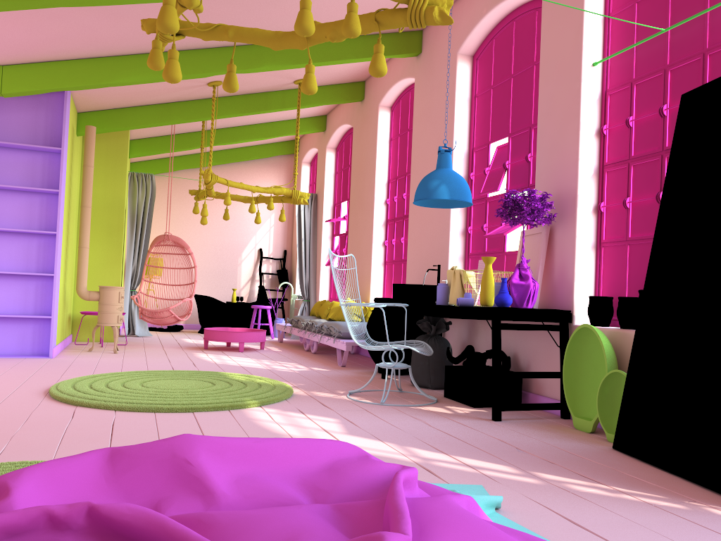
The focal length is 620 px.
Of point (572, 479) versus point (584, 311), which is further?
point (584, 311)

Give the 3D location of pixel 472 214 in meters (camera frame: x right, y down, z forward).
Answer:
(1.20, -0.68, 6.69)

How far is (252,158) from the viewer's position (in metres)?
13.0

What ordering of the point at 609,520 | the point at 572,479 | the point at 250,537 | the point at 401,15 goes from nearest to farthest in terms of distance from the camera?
the point at 250,537, the point at 609,520, the point at 572,479, the point at 401,15

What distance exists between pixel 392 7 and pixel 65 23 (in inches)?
127

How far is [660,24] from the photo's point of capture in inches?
173

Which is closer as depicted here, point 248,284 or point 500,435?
point 500,435

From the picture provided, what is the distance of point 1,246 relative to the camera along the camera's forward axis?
22.9 feet

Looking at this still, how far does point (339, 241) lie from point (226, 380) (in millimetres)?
5809

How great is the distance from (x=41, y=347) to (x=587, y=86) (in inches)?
247

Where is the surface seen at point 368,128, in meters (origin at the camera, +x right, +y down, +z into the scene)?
(0.12, -2.22, 9.29)

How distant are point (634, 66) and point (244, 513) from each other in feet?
14.8

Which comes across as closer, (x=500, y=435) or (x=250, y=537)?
(x=250, y=537)

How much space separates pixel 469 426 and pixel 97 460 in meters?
3.19

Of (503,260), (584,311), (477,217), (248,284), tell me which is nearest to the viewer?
(584,311)

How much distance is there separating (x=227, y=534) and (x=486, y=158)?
19.0ft

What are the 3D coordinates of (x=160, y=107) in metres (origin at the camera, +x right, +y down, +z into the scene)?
(-2.73, -2.32, 8.51)

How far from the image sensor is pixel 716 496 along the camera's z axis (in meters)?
2.89

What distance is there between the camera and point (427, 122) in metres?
7.38

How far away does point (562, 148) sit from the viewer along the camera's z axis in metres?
4.98

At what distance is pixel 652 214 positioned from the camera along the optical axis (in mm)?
4352

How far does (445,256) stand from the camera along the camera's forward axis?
22.2ft

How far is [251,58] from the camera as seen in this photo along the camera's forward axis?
692 centimetres
